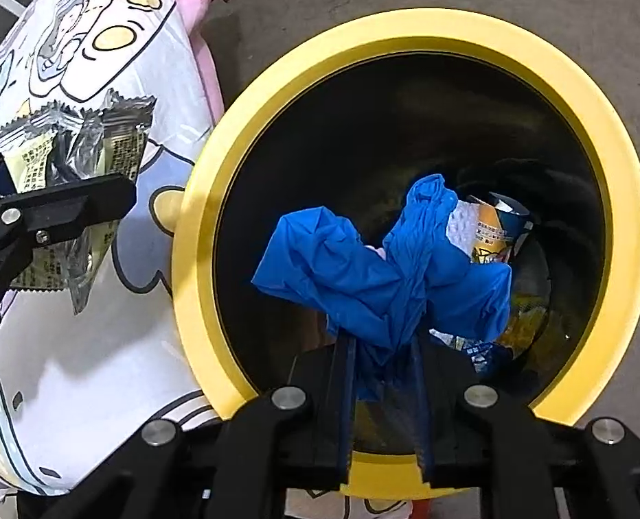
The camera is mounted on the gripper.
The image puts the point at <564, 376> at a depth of 15.2 cm.
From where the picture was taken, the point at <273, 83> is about 26.5 cm away.
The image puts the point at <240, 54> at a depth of 102.7 cm.
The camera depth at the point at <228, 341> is 25.8 cm.
